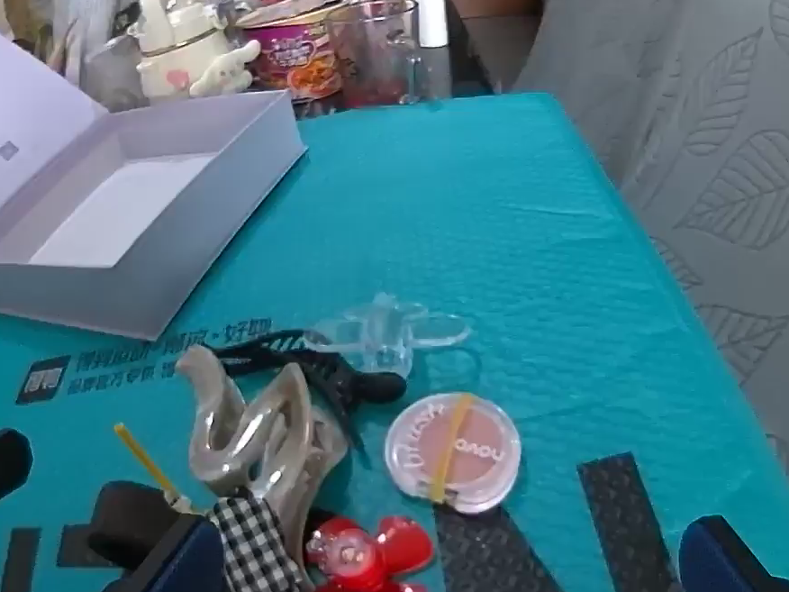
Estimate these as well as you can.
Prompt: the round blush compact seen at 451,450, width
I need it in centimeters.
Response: roughly 5.5 cm

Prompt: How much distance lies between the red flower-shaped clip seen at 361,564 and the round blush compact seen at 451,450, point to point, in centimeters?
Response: roughly 6.3 cm

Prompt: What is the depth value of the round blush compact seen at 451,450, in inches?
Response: roughly 8.6 in

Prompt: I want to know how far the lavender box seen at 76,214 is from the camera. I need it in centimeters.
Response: roughly 41.7 cm

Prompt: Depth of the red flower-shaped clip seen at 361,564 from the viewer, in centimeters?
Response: roughly 17.3 cm

